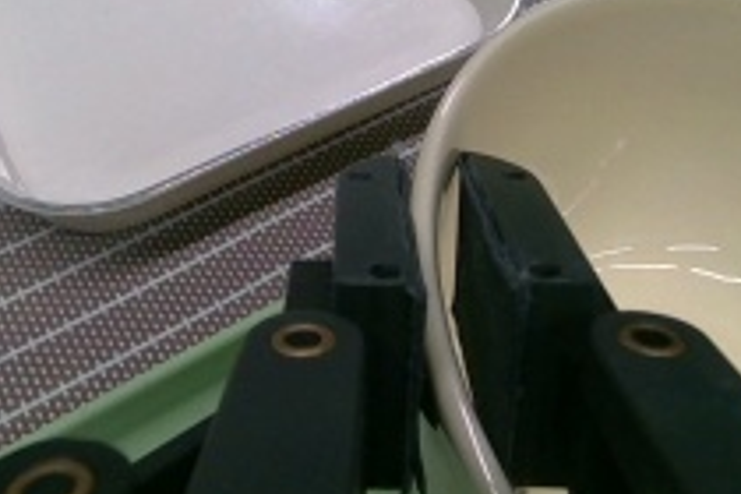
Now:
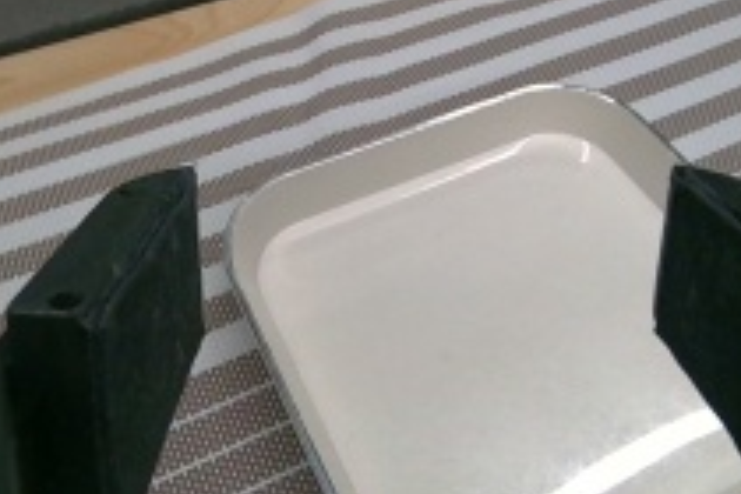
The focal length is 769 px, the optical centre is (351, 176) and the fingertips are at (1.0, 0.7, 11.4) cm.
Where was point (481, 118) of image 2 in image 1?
out of view
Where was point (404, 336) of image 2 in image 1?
[71, 3]
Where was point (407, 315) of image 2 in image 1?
out of view
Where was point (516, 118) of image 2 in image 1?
out of view
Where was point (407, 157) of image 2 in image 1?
out of view
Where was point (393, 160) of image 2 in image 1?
out of view
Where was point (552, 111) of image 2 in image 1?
out of view
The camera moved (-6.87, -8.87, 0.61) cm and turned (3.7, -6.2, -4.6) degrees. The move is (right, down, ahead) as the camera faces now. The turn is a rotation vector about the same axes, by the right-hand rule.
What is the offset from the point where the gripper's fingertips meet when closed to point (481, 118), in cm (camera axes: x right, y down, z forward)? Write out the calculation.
In image 1: out of view, so can't triangulate
Depth by eye ≈ 27.0 cm
Right of the camera = (x − centre x) × depth ÷ focal length = (481 − 351) × 27.0 ÷ 769 = 4.6 cm
Down from the camera = (y − centre y) × depth ÷ focal length = (118 − 176) × 27.0 ÷ 769 = -2.0 cm
From the fingertips = (right, down, depth) − fingertips = (4.6, -2.0, 27.0) − (1.0, 0.7, 11.4) = (3.6, -2.7, 15.6) cm
If I closed now, would that point be between the fingertips? no
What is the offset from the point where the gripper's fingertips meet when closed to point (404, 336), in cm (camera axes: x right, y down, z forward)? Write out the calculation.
In image 1: (71, 3)
Lens distortion: small
Corrected for the turn = (71, 3) rotated by (-3.7, 6.2, 4.6) degrees = (177, 41)
Shift in y = 41 − 336 = -295 px
Pixels from centre = 41 − 176 = -135 px
Depth = (focal length × move down − pixels from centre × move ahead) ÷ shift = (769 × (-8.87) − (-135) × 0.61) ÷ (-295) = (-6821.03 − (-82.35)) ÷ (-295) = -6738.68 ÷ (-295) = 22.8 cm
Right of the camera = (x − centre x) × depth ÷ focal length = (404 − 351) × 22.8 ÷ 769 = 1.6 cm
Down from the camera = (y − centre y) × depth ÷ focal length = (336 − 176) × 22.8 ÷ 769 = 4.7 cm
From the fingertips = (right, down, depth) − fingertips = (1.6, 4.7, 22.8) − (1.0, 0.7, 11.4) = (0.6, 4.0, 11.4) cm
If I closed now, would that point be between the fingertips? no
